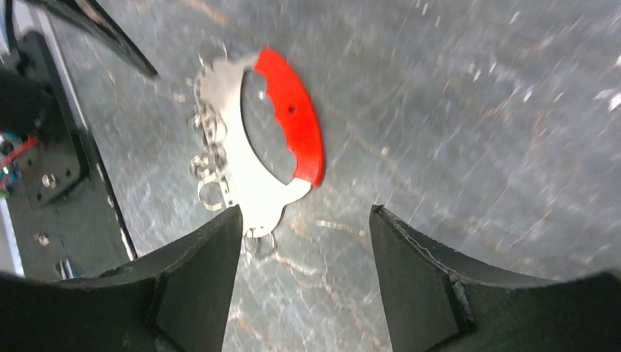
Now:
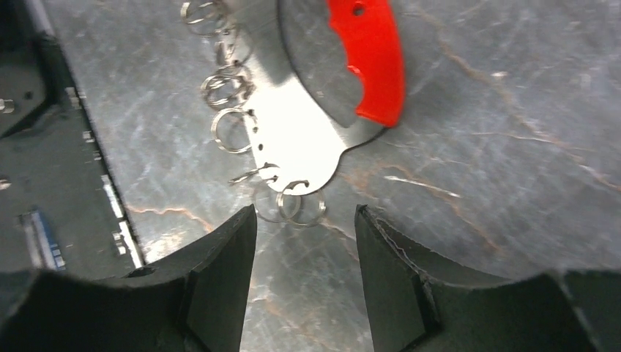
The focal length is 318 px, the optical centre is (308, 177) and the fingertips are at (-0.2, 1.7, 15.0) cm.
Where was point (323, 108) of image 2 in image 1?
[272, 173]
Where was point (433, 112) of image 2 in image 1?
[345, 177]
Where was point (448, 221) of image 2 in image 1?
[358, 252]
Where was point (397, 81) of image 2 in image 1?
[319, 156]
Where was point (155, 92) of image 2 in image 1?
[159, 167]
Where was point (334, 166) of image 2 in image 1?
[280, 214]
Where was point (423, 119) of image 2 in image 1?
[339, 182]
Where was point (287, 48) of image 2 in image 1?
[248, 135]
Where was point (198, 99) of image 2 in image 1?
[189, 171]
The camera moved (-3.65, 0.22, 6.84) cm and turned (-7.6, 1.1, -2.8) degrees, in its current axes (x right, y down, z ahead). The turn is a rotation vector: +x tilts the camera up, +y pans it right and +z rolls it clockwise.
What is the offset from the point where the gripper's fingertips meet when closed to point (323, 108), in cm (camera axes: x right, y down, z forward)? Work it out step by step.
Match in image 1: (272, 173)
Lens distortion: small
Without the rotation = (272, 173) rotated by (7.6, -1.1, 2.8) degrees = (267, 129)
Disparity in x = 267 - 323 = -56 px
Pixels from centre = 267 - 308 = -41 px
Depth = (focal length × move right - pixels from centre × move ahead) / disparity = (318 × (-3.65) - (-41) × 6.84) / (-56) = (-1160.7 - (-280.44)) / (-56) = -880.26 / (-56) = 15.7 cm
Right of the camera = (x - centre x) × depth / focal length = (323 - 308) × 15.7 / 318 = 0.7 cm
Down from the camera = (y - centre y) × depth / focal length = (108 - 177) × 15.7 / 318 = -3.4 cm
From the fingertips = (right, down, depth) - fingertips = (0.7, -3.4, 15.7) - (-0.2, 1.7, 15.0) = (0.9, -5.1, 0.7) cm
Is that point where the fingertips would close? no
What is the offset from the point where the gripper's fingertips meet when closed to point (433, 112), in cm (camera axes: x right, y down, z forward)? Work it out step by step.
Match in image 1: (345, 177)
Lens distortion: small
Without the rotation = (345, 177) rotated by (7.6, -1.1, 2.8) degrees = (340, 136)
Disparity in x = 340 - 433 = -93 px
Pixels from centre = 340 - 308 = 32 px
Depth = (focal length × move right - pixels from centre × move ahead) / disparity = (318 × (-3.65) - 32 × 6.84) / (-93) = (-1160.7 - 218.88) / (-93) = -1379.58 / (-93) = 14.8 cm
Right of the camera = (x - centre x) × depth / focal length = (433 - 308) × 14.8 / 318 = 5.8 cm
Down from the camera = (y - centre y) × depth / focal length = (112 - 177) × 14.8 / 318 = -3.0 cm
From the fingertips = (right, down, depth) - fingertips = (5.8, -3.0, 14.8) - (-0.2, 1.7, 15.0) = (6.0, -4.7, -0.2) cm
Is that point where the fingertips would close? no
